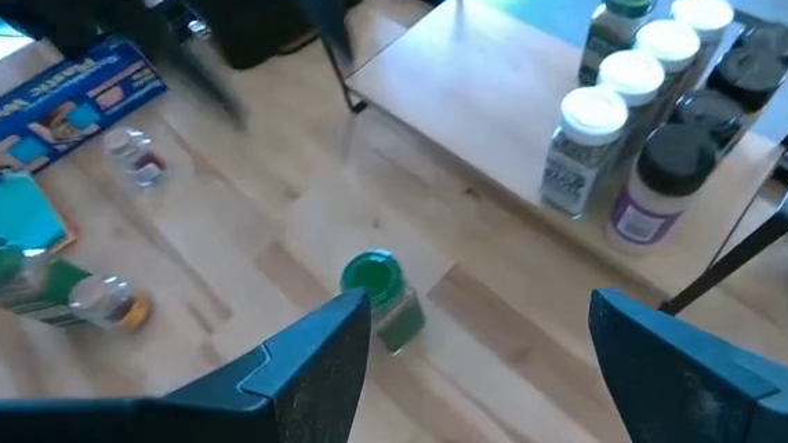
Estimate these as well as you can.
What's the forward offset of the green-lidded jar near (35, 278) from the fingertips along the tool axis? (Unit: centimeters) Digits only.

22.9

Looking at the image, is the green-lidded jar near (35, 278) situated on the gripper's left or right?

left

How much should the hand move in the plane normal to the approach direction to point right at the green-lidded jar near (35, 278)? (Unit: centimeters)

34.4 to the left / 10.9 down

